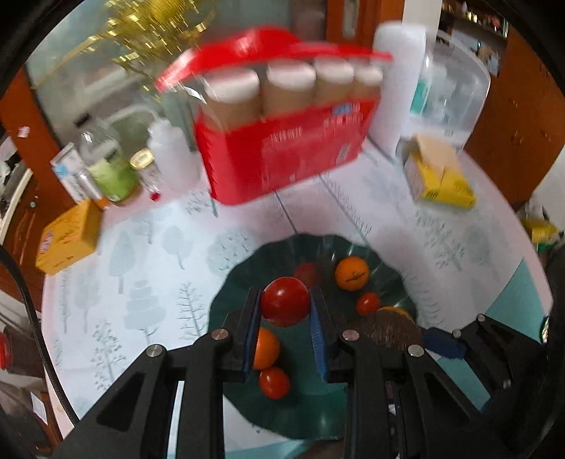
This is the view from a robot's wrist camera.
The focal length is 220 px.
the spot at pixel (373, 364) depth from viewpoint ... 2.3 inches
the spot at pixel (155, 194) z distance from camera ... 13.3 inches
the spot at pixel (292, 315) depth from viewpoint ... 4.1 inches
farther item, the spot at pixel (400, 364) vs the spot at pixel (355, 254) ... The spot at pixel (355, 254)
farthest of the spot at pixel (366, 282) and the spot at pixel (194, 260) ... The spot at pixel (194, 260)
range the spot at pixel (400, 364) to the spot at pixel (366, 282) ... 7.2 inches
Euclidean distance the spot at pixel (355, 254) to the spot at pixel (155, 194) ... 13.5 inches
